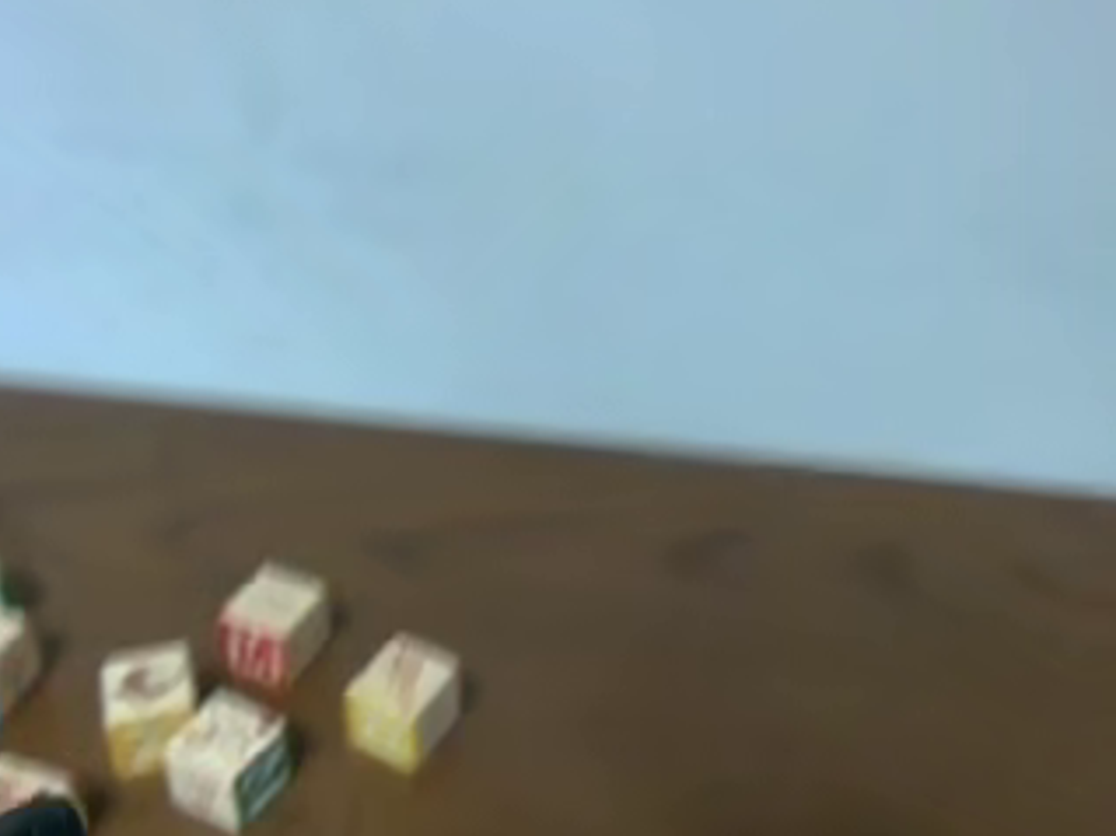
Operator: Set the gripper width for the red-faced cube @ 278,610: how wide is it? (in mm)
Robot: 49mm.
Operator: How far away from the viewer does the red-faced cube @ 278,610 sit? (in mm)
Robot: 448mm.
